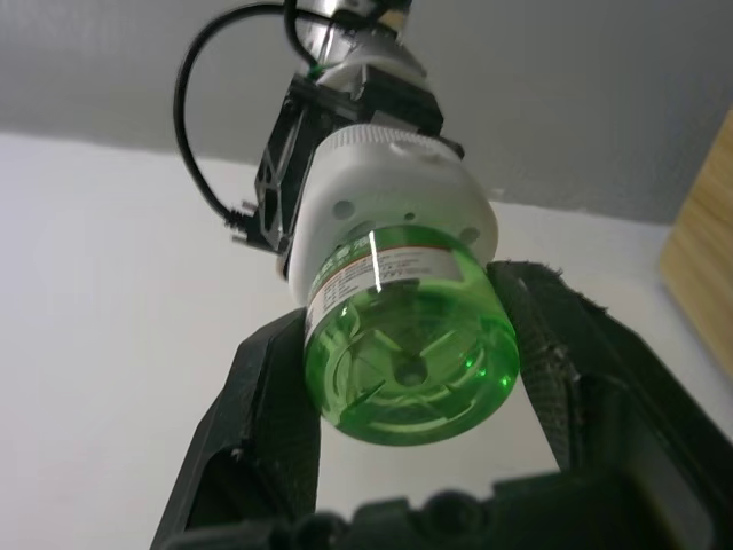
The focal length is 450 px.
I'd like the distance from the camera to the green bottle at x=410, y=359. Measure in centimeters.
Around 8.5 centimeters.

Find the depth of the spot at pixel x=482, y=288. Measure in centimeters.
About 8.8 centimeters.

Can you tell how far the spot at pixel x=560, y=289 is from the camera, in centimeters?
8.5 centimeters, roughly.

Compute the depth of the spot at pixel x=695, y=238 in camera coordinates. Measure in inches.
Approximately 19.3 inches.

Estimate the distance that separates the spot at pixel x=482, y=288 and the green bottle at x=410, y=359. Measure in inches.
Close to 0.8 inches.

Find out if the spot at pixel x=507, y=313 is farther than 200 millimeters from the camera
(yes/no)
No

